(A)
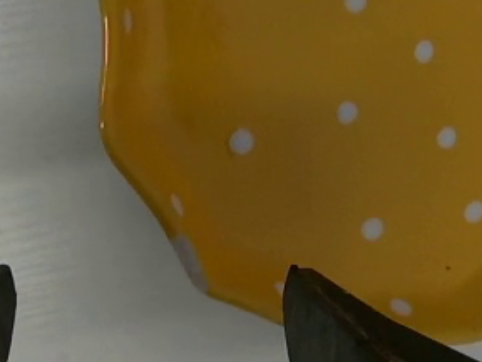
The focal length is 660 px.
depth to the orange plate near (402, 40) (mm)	202
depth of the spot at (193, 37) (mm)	175
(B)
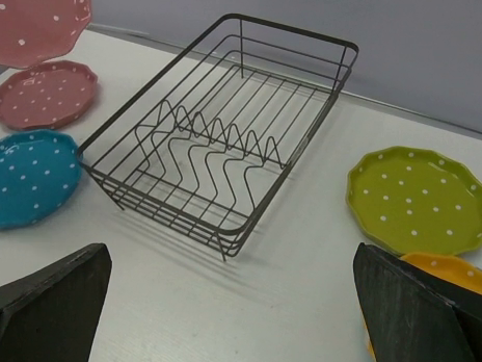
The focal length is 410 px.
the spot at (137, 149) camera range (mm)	671
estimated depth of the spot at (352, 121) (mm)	698
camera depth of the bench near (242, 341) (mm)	465
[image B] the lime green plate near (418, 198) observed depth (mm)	578
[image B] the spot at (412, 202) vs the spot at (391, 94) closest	spot at (412, 202)
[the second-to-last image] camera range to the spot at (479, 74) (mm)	214
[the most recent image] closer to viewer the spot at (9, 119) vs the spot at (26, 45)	spot at (26, 45)
